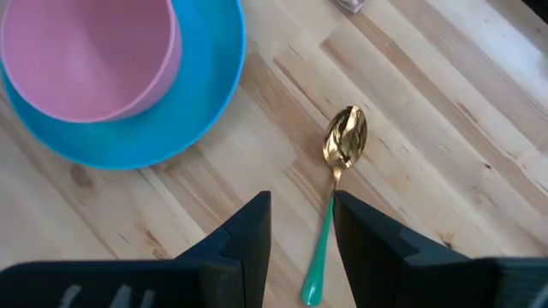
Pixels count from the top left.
(1) The green handle: lateral and vertical shift needed to align the TCP?
Solution: right by 25 mm; down by 172 mm
(2) gripper has to go right for the spoon?
Solution: yes
(3) Along the gripper's pointing direction, would the spoon lie beyond a 69 mm advance?
Solution: yes
(4) Determine whether the plate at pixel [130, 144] is within 160 mm of the end-effector fingertips.
Solution: no
(5) What's the distance from my viewpoint to the green handle?
Solution: 285 mm
